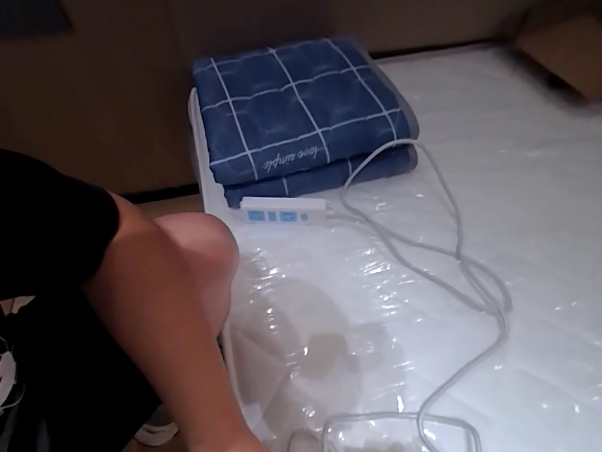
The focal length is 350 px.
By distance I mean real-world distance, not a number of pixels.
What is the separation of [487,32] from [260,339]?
1.067m

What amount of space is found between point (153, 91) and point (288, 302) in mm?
858

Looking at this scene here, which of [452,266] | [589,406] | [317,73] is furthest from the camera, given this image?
[317,73]

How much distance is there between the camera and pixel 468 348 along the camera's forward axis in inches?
22.01

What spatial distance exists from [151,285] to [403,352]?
1.392 ft

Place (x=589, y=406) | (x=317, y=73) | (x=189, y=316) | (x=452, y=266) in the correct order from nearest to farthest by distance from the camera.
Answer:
1. (x=189, y=316)
2. (x=589, y=406)
3. (x=452, y=266)
4. (x=317, y=73)

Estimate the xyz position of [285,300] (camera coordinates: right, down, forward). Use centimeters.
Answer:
(-2.8, 13.3, 62.1)

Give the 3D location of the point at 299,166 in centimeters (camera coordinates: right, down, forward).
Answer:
(-0.3, -11.8, 69.5)

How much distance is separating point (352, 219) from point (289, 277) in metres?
0.180

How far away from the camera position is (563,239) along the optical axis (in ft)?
2.209

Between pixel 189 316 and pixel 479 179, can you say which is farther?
pixel 479 179

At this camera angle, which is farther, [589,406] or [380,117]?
[380,117]

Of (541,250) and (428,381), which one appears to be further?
(541,250)

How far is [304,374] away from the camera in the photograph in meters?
0.553

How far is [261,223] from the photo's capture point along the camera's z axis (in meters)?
0.717

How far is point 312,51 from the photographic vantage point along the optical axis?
0.745 meters

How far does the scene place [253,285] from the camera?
0.644 m

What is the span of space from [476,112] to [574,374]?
649 millimetres

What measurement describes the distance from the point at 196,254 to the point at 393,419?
38.1cm

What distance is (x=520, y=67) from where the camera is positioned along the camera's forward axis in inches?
37.78

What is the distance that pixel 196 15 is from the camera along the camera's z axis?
0.740 metres

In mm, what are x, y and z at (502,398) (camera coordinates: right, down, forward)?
(304, 261, 520)

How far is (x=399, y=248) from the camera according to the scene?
0.680 metres
